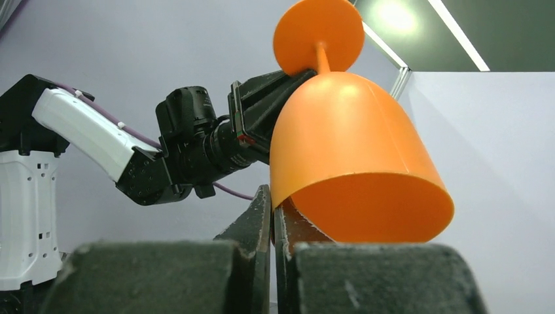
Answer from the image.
Tell me how far it is between point x=168, y=72 and point x=497, y=188. I need it in mm. Answer: 847
How far from the camera would you say point x=92, y=234 is in mm? Answer: 730
What is the distance between the camera and point x=40, y=258 in mm? Answer: 407
Find the real distance, not the image one, between point x=95, y=140 and point x=185, y=209. I need it in mm. Answer: 480
Measure the straight-line distance from point x=40, y=258 to point x=483, y=203. I need it in mm. Answer: 894
